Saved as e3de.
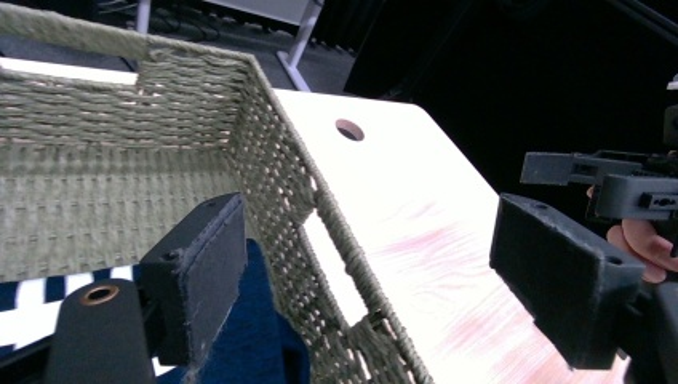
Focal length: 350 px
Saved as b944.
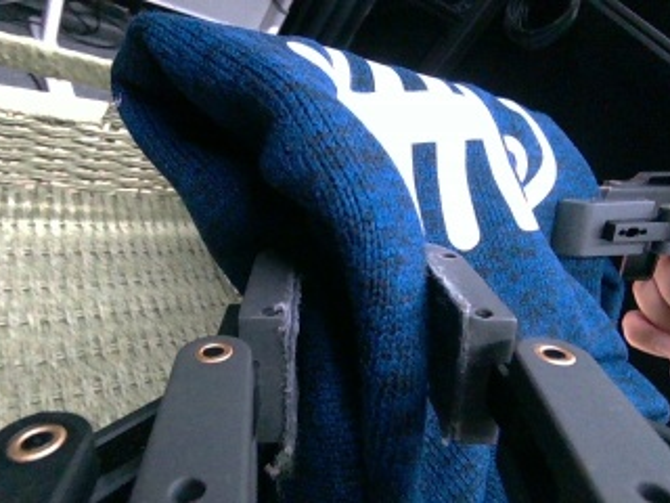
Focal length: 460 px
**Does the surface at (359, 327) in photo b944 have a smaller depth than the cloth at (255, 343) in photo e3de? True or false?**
true

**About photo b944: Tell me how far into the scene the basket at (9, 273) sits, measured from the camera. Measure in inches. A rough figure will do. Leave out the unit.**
11

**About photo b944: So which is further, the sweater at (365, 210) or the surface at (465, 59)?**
surface at (465, 59)

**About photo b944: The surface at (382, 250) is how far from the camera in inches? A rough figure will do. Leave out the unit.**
3

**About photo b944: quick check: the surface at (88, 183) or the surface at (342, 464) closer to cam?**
surface at (342, 464)

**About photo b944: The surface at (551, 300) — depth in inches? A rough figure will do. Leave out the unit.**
7

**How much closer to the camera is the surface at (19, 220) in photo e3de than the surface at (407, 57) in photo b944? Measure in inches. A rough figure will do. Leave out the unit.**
58

